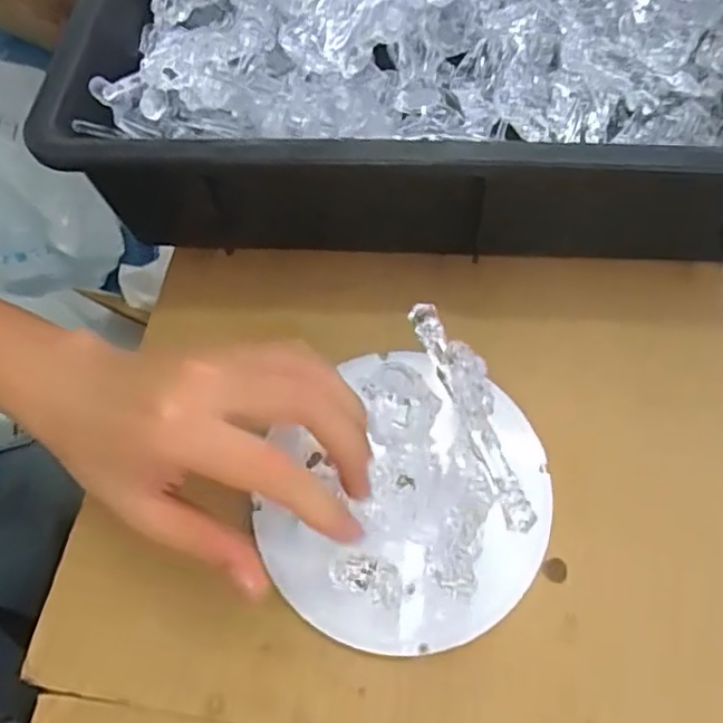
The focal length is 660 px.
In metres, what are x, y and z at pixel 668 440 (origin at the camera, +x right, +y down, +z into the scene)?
(0.149, 0.036, 0.321)

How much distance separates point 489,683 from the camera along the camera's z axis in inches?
10.91

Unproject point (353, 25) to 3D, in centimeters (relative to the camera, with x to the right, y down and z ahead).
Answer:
(-0.4, -18.0, 33.8)

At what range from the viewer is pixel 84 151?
0.937ft

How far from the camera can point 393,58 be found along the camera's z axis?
14.99 inches

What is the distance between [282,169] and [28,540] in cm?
30.7

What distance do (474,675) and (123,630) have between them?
14.6 cm

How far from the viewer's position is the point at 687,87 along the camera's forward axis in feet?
1.17

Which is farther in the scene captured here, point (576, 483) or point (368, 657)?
point (576, 483)

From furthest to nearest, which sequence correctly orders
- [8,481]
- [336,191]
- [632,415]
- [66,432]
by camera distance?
[8,481]
[632,415]
[336,191]
[66,432]

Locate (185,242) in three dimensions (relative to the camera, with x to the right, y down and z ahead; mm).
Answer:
(-94, -66, 358)

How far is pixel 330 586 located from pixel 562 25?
1.039ft

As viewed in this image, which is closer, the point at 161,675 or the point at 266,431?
the point at 266,431

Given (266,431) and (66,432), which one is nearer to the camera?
(266,431)

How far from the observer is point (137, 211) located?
33.2 centimetres

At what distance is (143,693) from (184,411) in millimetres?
132

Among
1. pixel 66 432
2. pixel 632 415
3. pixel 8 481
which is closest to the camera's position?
pixel 66 432

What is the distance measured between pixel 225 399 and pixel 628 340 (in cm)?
20.9

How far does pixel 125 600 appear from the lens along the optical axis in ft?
0.97

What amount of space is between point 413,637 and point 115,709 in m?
0.12

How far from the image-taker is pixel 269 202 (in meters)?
0.31

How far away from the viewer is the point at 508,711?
0.27 meters

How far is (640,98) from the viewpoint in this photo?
1.139 ft
